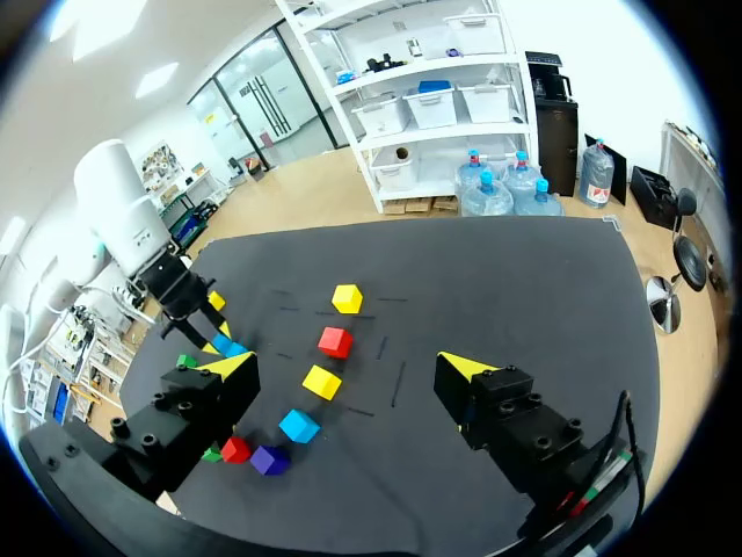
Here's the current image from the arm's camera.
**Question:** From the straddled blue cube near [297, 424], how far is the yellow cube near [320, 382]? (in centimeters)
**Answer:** Close to 5.9 centimeters.

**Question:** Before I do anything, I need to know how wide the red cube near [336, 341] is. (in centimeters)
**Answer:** Close to 3.9 centimeters.

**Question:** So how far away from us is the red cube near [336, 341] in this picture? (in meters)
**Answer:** 0.297 meters, roughly.

